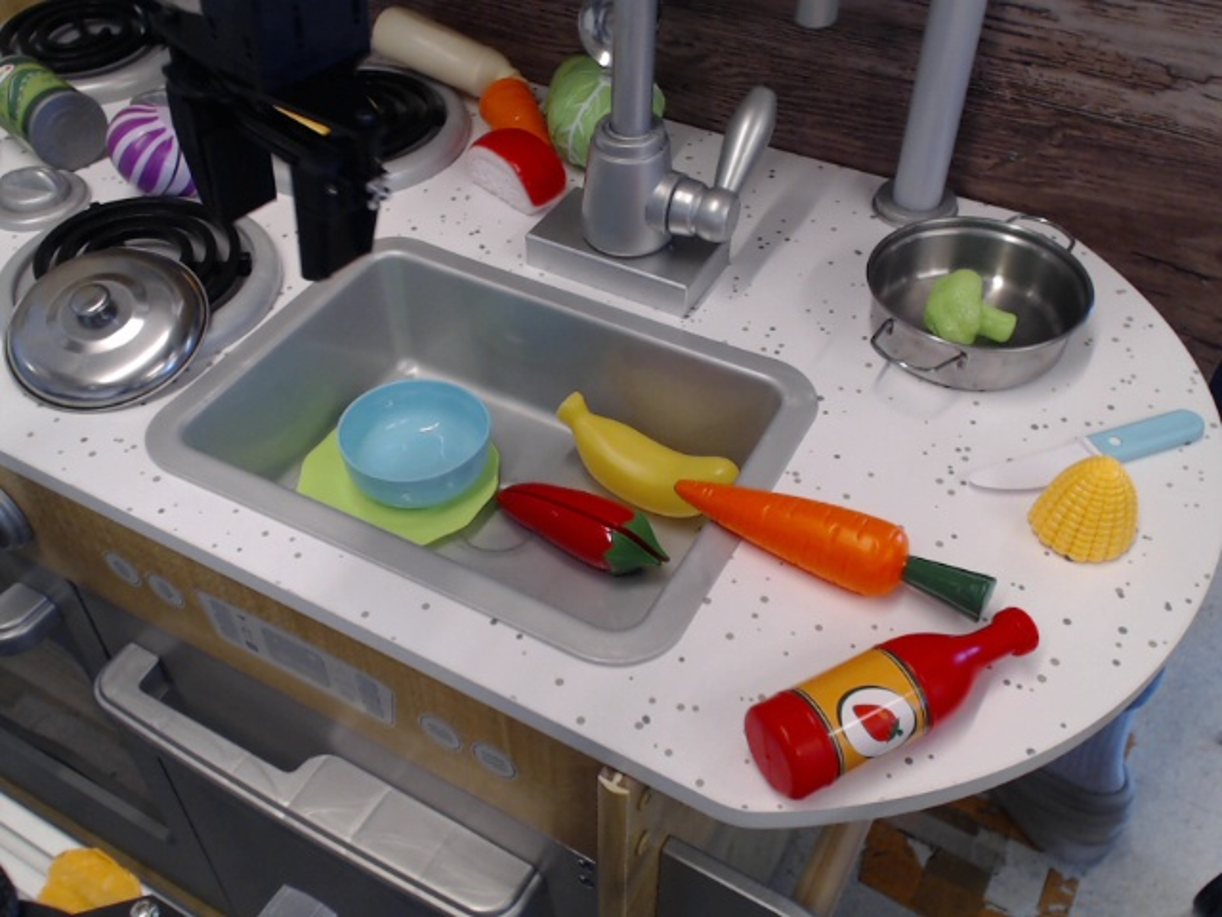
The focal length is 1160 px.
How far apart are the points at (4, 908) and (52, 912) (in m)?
0.011
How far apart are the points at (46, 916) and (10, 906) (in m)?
0.009
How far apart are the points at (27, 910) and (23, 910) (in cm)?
0.1
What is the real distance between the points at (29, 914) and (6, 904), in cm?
0.6
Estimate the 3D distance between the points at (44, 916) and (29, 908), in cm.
0.4
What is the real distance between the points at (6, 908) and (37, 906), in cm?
0.7
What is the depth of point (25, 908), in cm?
26.0
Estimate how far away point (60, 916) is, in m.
0.259
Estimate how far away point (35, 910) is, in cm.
26.0
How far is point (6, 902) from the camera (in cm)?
26.1
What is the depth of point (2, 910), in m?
0.260
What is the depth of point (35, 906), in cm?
26.1
